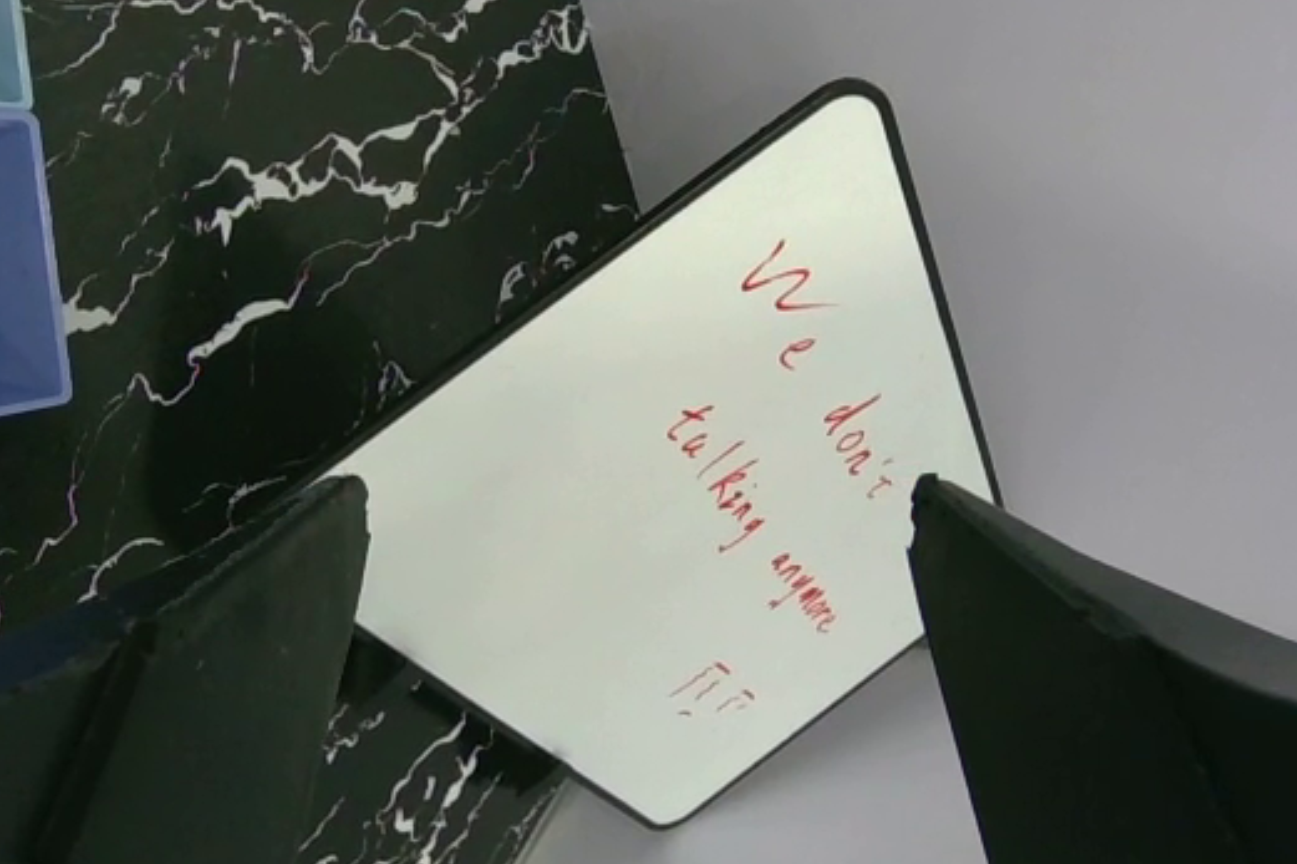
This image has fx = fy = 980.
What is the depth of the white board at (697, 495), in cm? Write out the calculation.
Real size ≈ 29.3 cm
Opposite edges: (449, 687), (944, 305)
Size in the image = √((944 - 449)² + (687 - 305)²) = 625 px
Depth = focal length · real size / size in the image = 980 · 29.3 / 625 = 45.9 cm
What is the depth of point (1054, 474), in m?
0.598
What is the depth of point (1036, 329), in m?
0.547
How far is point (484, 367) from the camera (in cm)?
35.9
